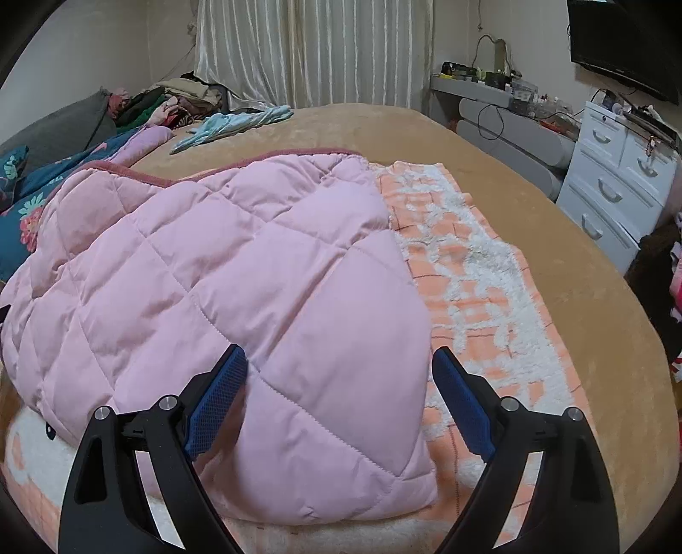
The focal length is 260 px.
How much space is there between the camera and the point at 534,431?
50mm

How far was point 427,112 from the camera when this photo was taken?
215.5 cm

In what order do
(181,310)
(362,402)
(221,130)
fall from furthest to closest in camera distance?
(221,130) > (181,310) > (362,402)

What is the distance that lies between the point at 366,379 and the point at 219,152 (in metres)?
0.79

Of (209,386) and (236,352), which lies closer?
(209,386)

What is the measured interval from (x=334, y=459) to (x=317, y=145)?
668 mm

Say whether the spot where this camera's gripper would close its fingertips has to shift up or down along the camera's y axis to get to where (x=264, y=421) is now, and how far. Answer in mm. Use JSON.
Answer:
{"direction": "down", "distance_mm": 23}

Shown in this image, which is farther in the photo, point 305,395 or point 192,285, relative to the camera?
point 192,285

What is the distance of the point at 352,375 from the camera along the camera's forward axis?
10.6cm

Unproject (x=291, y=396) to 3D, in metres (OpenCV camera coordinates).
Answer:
(-0.020, 0.050, 0.102)

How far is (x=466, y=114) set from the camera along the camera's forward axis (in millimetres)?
1487

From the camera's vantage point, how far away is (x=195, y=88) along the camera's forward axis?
1.50 meters

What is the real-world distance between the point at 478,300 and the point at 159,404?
0.849 feet

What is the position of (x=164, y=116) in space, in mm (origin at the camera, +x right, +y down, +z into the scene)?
(-1251, -1169, 1283)

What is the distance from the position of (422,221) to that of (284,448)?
0.30 m

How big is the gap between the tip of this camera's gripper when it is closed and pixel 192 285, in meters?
0.10

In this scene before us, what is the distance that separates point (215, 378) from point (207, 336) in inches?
1.53

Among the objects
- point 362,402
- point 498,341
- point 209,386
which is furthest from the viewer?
point 498,341

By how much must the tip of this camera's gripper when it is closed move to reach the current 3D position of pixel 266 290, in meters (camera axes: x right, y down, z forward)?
(-0.039, -0.031, 0.005)

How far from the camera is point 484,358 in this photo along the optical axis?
0.606 ft

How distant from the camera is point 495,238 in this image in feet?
0.97

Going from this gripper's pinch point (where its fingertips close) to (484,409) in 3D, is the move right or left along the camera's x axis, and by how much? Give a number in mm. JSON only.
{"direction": "right", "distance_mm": 45}

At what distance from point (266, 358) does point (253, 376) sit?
11 mm

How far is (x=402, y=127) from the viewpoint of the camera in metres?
0.78

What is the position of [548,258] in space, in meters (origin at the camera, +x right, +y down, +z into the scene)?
(0.281, -0.028, 0.268)

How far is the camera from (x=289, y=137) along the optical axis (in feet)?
2.30
